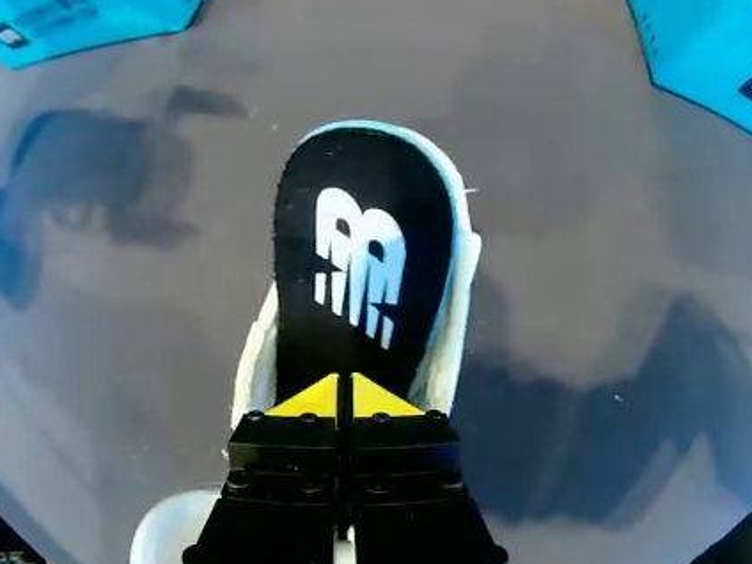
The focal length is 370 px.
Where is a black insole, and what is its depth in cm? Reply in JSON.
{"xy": [366, 188], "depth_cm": 10.4}
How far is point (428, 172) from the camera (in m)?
0.097
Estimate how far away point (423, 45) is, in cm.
24.2
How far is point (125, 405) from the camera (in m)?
0.232
